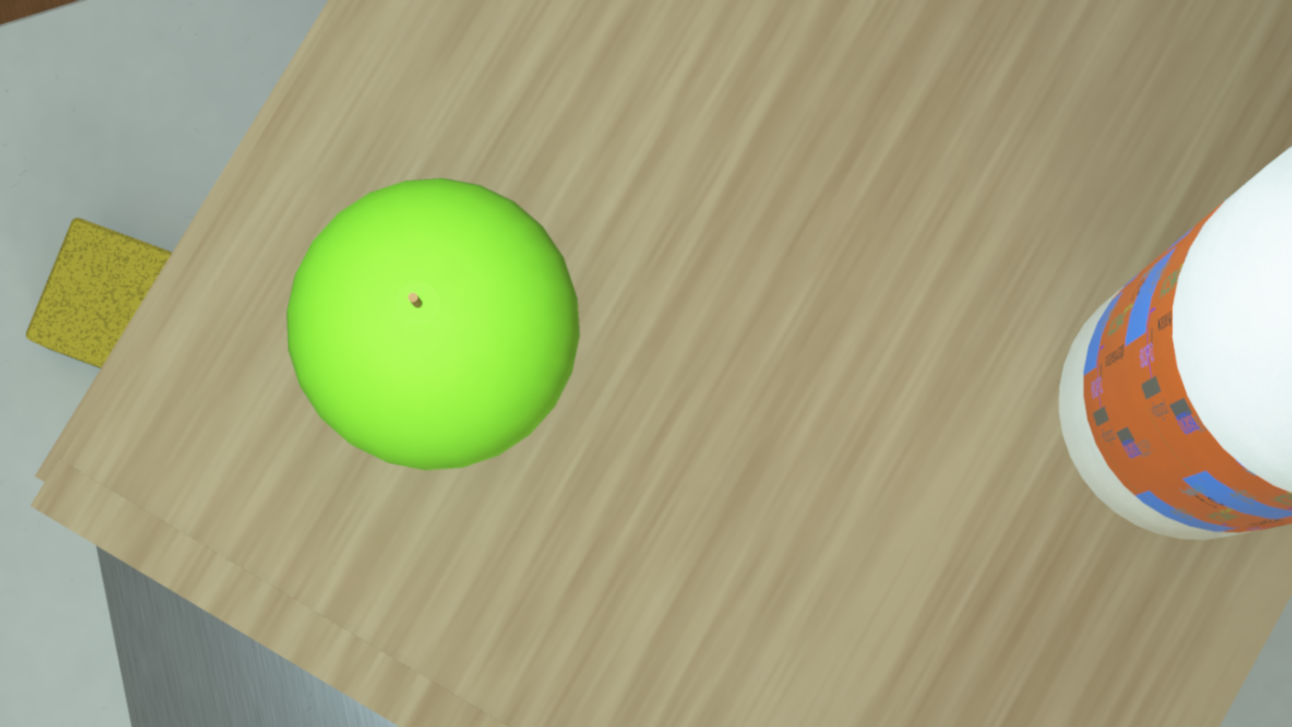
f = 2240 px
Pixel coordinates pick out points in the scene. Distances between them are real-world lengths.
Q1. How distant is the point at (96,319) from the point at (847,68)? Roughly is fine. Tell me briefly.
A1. That's roughly 54 cm.

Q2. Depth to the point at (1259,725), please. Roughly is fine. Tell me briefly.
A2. Roughly 107 cm.

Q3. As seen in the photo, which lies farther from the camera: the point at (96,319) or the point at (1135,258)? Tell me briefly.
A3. The point at (96,319) is farther.

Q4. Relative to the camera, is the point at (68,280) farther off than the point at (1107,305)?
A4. Yes

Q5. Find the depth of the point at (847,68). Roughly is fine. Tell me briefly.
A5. Around 64 cm.

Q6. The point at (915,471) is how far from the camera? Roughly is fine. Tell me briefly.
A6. 63 cm.

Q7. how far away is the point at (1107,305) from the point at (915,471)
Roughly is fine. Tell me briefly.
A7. Somewhere around 7 cm.

